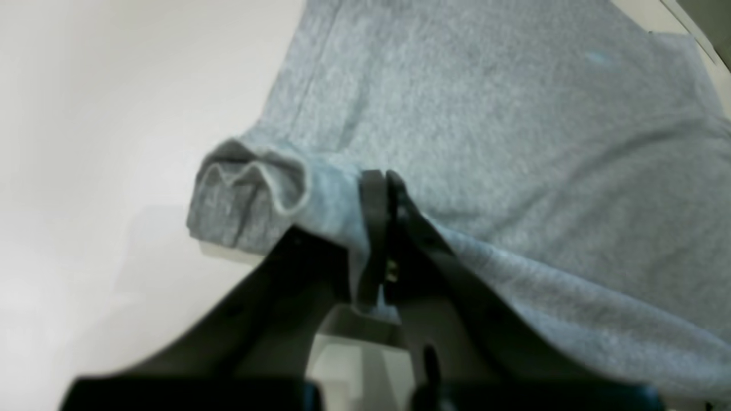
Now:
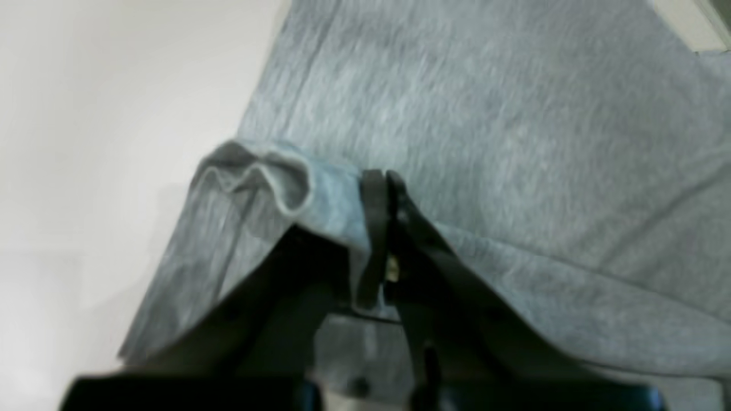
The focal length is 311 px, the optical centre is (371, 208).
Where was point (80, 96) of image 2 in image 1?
[173, 25]
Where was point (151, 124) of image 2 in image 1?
[221, 47]
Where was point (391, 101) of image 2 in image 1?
[391, 47]
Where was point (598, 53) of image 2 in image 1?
[556, 27]
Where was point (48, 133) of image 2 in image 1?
[153, 47]
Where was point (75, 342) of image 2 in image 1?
[175, 182]
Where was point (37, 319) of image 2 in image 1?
[149, 164]
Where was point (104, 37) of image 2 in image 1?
out of view
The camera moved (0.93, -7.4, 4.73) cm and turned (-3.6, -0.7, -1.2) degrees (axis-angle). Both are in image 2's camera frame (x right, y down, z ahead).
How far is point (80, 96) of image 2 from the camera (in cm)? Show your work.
Match in image 1: (173, 25)
Lens distortion: small
Without the rotation = (173, 25) rotated by (3.6, 0.7, 1.2) degrees = (175, -5)
Shift in y = -5 - 96 = -101 px
Pixels from centre = -5 - 208 = -213 px
Depth = (focal length · move down - pixels from centre · move ahead) / shift = (311 · (-7.4) - (-213) · 4.73) / (-101) = (-2301.4 - (-1007.49)) / (-101) = -1293.91 / (-101) = 12.8 cm
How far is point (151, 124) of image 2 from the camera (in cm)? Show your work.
Match in image 1: (221, 47)
Lens distortion: small
Without the rotation = (221, 47) rotated by (3.6, 0.7, 1.2) degrees = (224, 19)
Shift in y = 19 - 124 = -105 px
Pixels from centre = 19 - 208 = -189 px
Depth = (focal length · move down - pixels from centre · move ahead) / shift = (311 · (-7.4) - (-189) · 4.73) / (-105) = (-2301.4 - (-893.97)) / (-105) = -1407.43 / (-105) = 13.4 cm
